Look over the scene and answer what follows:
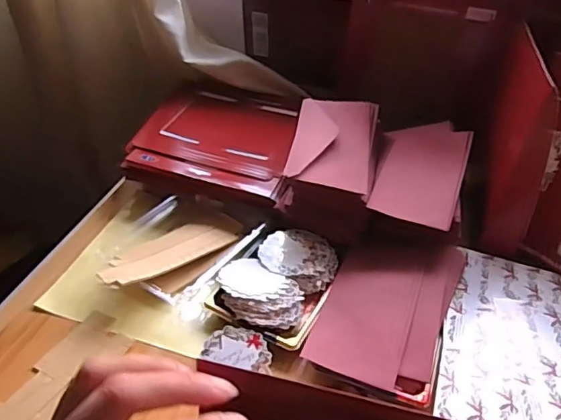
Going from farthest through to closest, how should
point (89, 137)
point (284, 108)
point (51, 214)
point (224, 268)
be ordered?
point (51, 214) → point (89, 137) → point (284, 108) → point (224, 268)

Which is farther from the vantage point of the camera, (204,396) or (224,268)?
(224,268)

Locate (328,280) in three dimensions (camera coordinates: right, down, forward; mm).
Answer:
(54, 80, 592)

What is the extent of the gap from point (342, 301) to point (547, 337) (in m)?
0.207

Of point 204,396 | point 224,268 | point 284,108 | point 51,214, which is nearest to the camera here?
point 204,396

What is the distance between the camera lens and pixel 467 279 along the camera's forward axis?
0.584 meters

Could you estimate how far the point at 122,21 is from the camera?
3.072ft

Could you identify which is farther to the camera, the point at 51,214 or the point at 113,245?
the point at 51,214

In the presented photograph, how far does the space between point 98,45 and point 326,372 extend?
0.705 m

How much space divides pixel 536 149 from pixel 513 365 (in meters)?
0.222

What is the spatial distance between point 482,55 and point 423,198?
263 millimetres

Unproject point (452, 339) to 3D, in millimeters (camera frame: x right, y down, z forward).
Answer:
(171, 129, 518)

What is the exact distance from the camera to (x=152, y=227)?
65.5 cm

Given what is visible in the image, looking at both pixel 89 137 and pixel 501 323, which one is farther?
pixel 89 137

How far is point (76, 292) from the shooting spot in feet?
1.895

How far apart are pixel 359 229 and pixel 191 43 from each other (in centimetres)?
39.5

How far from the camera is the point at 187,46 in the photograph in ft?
2.573

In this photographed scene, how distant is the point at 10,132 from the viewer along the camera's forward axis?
1.078 metres

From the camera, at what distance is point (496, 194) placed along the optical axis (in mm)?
606

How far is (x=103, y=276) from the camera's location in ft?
1.762

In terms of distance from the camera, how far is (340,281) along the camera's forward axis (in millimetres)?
585

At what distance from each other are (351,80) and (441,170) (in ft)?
0.811

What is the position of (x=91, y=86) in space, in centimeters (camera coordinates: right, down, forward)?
(-33.8, -22.2, 95.5)
